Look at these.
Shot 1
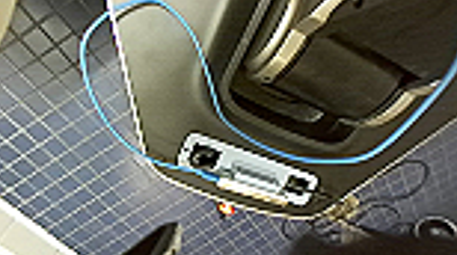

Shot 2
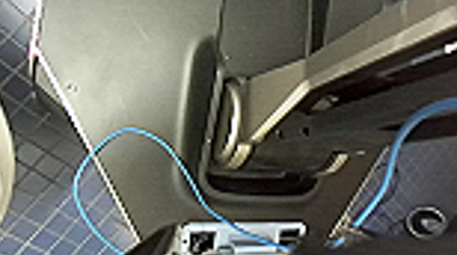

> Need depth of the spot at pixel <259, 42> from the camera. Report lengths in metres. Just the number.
0.455
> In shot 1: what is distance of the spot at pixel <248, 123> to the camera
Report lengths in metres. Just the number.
0.360
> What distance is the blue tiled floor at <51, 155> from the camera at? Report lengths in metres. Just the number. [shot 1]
0.653
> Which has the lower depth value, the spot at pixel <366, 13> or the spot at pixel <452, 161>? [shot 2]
spot at pixel <366, 13>
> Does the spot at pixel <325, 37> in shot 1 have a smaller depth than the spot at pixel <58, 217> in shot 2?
yes
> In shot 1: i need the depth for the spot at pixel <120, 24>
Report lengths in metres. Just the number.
0.292
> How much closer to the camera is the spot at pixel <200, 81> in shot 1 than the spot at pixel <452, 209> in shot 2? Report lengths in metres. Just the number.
0.895
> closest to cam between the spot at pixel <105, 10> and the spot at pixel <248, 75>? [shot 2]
spot at pixel <105, 10>
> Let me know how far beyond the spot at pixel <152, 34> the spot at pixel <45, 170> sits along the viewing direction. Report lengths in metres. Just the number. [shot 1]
0.358
